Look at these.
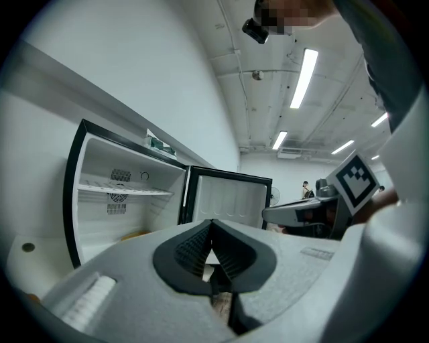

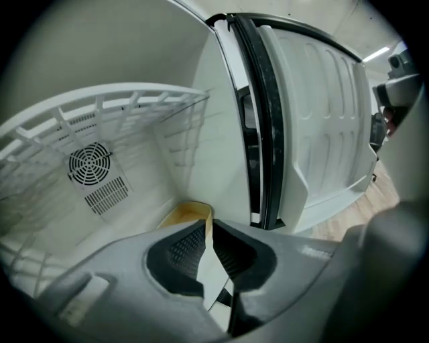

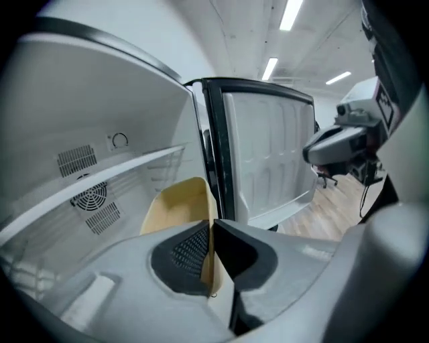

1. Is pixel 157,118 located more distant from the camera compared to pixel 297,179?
No
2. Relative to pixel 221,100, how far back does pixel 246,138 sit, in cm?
5.4
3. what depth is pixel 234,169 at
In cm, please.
23.6
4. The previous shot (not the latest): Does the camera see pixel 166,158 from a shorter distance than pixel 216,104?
No
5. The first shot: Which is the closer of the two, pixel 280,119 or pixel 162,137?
pixel 162,137
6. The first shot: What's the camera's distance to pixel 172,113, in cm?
66.6
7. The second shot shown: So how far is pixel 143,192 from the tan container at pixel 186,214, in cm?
13.8
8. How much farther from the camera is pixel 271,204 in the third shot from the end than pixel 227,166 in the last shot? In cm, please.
390.9
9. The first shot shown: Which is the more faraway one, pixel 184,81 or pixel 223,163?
pixel 223,163
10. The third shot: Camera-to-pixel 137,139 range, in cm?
24.6
